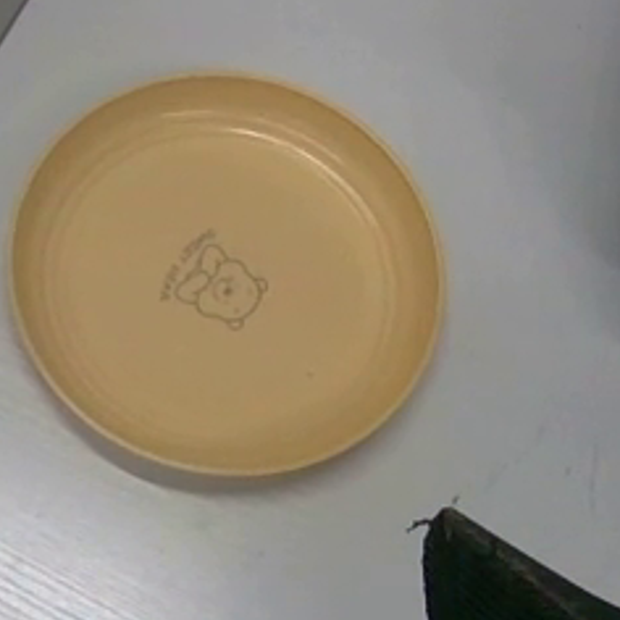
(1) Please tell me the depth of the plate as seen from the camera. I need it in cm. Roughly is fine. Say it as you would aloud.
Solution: Forty-eight centimetres.
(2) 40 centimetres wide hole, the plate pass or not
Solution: Yes.
